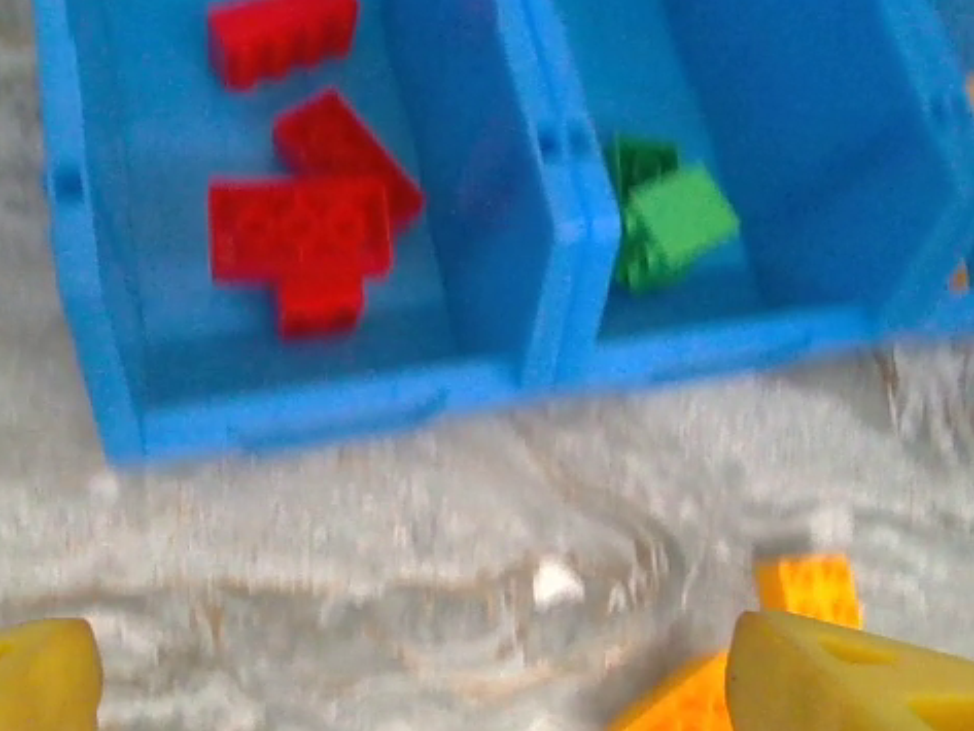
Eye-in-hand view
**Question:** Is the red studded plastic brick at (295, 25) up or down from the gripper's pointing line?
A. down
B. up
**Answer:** B

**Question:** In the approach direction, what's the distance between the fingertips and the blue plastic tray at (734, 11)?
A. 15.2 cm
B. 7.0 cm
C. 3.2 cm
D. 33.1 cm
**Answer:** D

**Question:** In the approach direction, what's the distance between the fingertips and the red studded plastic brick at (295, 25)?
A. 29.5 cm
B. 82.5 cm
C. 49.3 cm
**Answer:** A

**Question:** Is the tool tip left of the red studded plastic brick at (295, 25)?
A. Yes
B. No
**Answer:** B

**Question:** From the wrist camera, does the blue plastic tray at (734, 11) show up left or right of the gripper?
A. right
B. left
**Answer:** A

